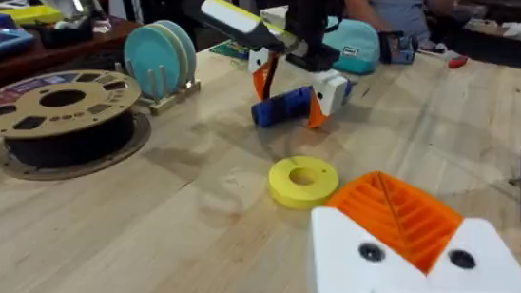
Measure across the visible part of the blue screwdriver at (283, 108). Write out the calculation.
Real size ≈ 4.2 cm
Endpoints: (279, 95), (287, 119)
Apparent size = √((287 - 279)² + (119 - 95)²) = 25 px
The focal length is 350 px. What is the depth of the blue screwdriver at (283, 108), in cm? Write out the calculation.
Distance from the camera = focal length · real size / apparent size = 350 · 4.2 / 25 = 58.8 cm
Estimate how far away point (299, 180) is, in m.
0.451
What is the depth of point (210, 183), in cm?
44.2
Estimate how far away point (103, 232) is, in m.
0.369
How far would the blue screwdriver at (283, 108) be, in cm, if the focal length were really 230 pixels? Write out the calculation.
Distance from the camera = focal length · real size / apparent size = 230 · 4.2 / 25 = 38.6 cm
